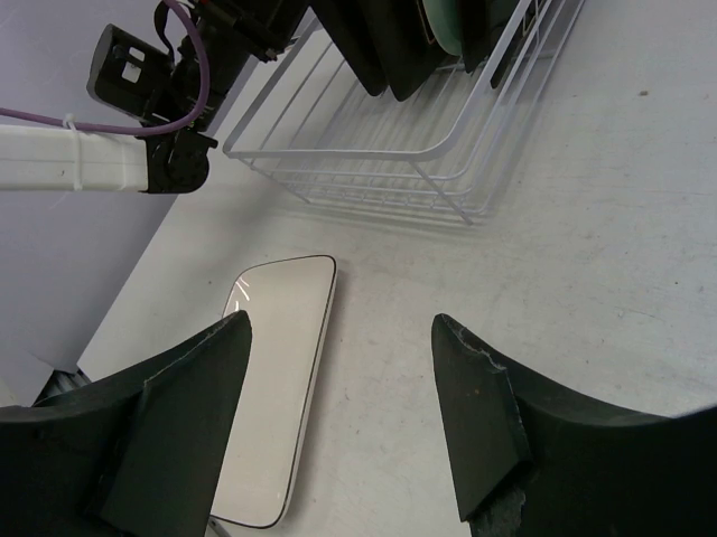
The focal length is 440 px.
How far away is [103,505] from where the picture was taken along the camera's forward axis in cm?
6.7

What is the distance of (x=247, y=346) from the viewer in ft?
0.491

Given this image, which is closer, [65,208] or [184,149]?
[184,149]

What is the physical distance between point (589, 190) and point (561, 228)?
3.9cm

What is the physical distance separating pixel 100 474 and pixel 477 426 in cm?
7.3

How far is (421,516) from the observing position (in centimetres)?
30.9

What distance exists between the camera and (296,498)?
1.225 feet

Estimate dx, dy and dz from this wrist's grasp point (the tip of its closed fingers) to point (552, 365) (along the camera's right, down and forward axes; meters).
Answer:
(0.142, 0.047, 0.156)

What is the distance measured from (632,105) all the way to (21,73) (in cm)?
80.3

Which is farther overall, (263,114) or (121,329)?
(263,114)

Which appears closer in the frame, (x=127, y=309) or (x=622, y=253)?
(x=622, y=253)

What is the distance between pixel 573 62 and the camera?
41.7 cm

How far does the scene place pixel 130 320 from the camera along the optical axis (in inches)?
27.31

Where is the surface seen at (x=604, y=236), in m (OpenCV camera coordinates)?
(0.183, -0.029, 0.325)

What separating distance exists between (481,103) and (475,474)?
1.447ft

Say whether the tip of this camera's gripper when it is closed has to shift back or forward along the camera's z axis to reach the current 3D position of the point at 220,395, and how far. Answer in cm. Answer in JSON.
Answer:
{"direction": "back", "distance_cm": 3.1}

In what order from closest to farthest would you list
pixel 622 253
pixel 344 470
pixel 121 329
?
pixel 622 253
pixel 344 470
pixel 121 329

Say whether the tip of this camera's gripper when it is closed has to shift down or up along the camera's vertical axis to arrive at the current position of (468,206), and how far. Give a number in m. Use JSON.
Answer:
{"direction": "up", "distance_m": 0.081}

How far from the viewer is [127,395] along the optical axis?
0.251ft

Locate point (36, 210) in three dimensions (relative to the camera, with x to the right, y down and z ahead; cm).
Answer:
(-51.3, -10.2, 69.0)

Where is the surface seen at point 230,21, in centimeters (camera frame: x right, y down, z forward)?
(-11.7, -23.1, 39.5)

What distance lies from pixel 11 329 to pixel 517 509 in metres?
0.850

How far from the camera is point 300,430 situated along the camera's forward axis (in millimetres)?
370

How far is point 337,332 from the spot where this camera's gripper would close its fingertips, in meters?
0.286

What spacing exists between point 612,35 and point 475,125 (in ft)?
0.471

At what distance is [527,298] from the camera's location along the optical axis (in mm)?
338

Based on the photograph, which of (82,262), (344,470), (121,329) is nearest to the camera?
(344,470)
